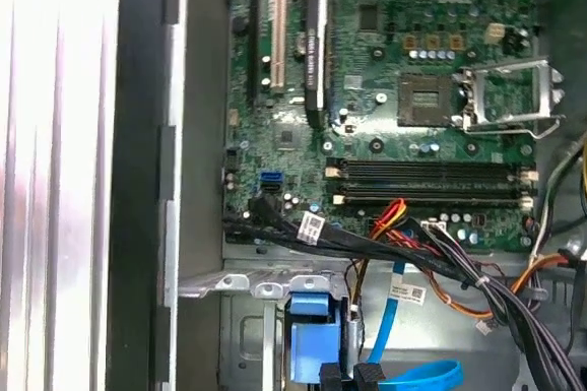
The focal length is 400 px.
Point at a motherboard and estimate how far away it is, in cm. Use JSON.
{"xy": [360, 103], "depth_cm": 32.1}
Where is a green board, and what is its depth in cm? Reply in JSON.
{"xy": [382, 18], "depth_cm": 32.4}
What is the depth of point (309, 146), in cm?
32.1
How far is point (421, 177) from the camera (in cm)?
31.0
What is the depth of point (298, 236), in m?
0.253
